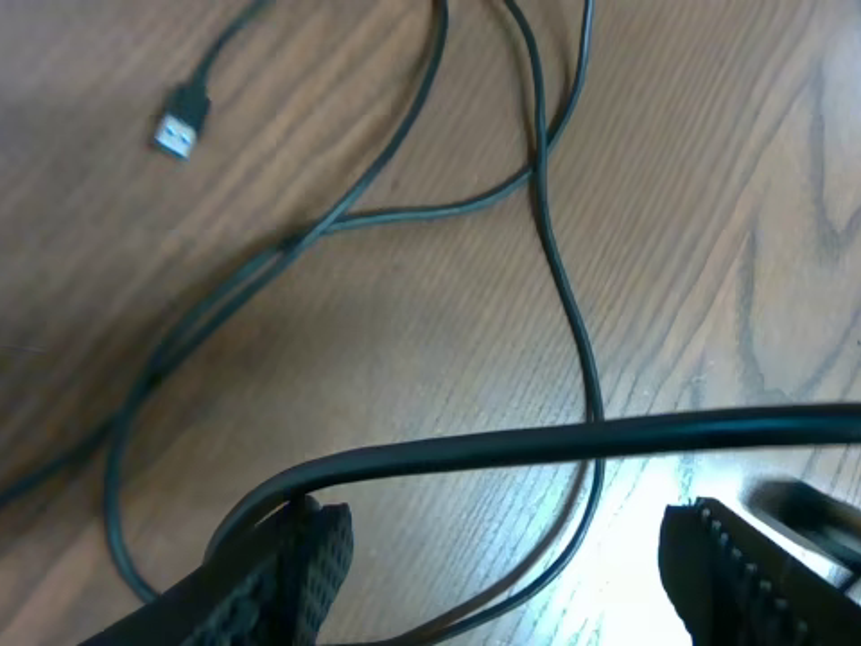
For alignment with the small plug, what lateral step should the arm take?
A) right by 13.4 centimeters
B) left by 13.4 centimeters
B) left by 13.4 centimeters
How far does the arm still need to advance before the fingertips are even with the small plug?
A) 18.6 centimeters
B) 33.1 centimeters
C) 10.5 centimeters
A) 18.6 centimeters
